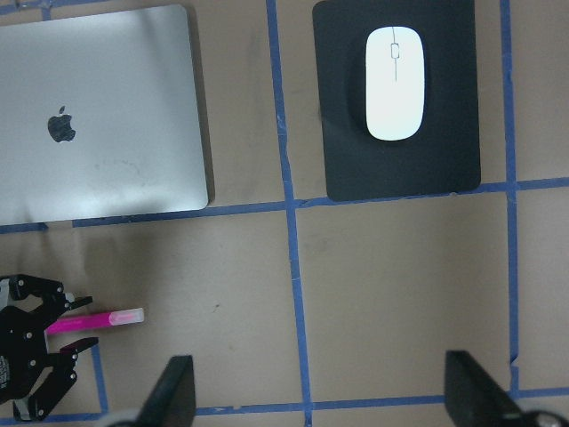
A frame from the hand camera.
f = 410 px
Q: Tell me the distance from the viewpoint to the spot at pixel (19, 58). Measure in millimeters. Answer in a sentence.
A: The camera is separated from the spot at pixel (19, 58) by 446 millimeters.
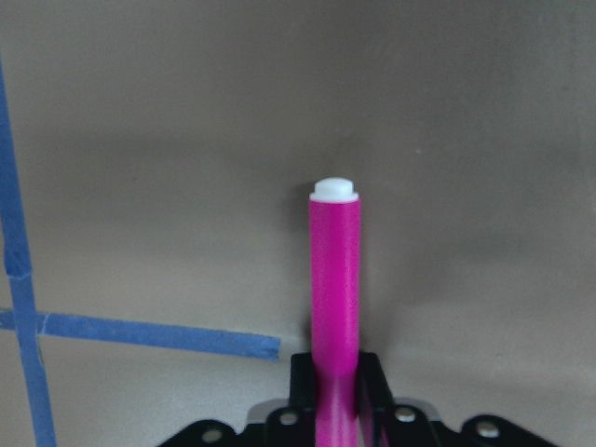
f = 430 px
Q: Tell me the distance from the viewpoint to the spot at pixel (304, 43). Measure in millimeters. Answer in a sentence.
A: The camera is separated from the spot at pixel (304, 43) by 132 millimeters.
